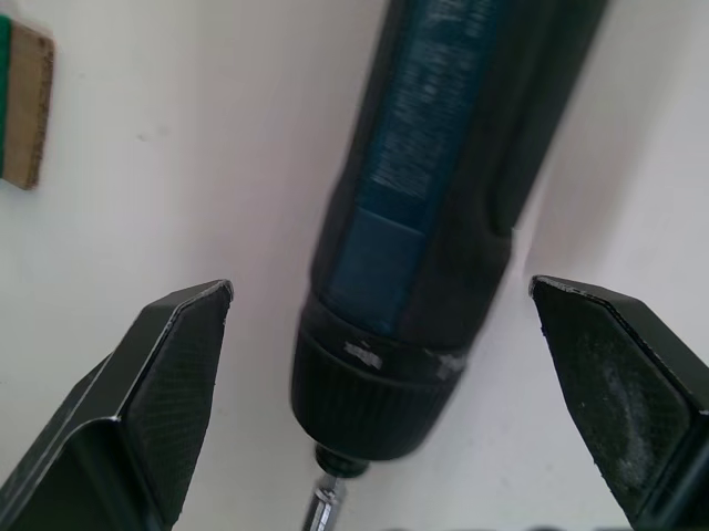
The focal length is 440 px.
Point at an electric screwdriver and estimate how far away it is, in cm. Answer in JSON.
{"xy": [473, 76], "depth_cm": 7.3}
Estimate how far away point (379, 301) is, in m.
0.087
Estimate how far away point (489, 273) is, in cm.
9.0
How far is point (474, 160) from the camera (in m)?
0.078
